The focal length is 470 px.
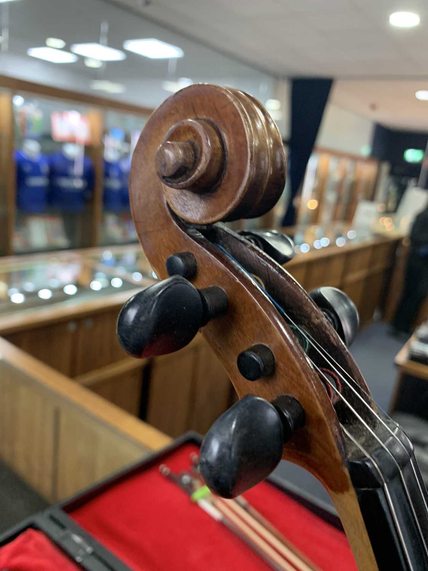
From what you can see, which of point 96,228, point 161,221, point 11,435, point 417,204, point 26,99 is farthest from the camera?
point 417,204

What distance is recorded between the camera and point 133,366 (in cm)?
240

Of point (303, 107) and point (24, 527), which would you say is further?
point (303, 107)

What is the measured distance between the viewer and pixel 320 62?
15.4 feet

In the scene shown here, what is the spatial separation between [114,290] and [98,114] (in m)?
2.12

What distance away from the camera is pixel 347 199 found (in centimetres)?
948

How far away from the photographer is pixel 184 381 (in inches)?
107

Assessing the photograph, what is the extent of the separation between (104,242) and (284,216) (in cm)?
263

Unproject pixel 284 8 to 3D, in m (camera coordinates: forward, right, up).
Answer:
(3.20, 0.48, 1.89)

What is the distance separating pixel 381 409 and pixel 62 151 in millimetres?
3832

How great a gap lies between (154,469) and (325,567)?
40cm

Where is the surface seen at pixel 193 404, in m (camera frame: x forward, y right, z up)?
(2.88, -0.13, -0.73)

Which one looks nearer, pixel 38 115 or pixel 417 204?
pixel 38 115

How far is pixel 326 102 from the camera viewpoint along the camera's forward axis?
554 centimetres

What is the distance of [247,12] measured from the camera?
3.38 metres

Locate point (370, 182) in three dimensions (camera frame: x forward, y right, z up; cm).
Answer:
(1020, 341, 224)

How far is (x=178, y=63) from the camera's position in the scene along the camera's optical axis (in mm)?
4465

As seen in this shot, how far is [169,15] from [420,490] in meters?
3.94

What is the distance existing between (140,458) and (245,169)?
2.50 ft

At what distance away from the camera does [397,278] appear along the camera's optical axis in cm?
650

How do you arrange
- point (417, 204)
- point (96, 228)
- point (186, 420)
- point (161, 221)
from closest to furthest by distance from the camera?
point (161, 221)
point (186, 420)
point (96, 228)
point (417, 204)

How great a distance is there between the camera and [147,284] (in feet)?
8.70

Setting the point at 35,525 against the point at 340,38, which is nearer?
the point at 35,525
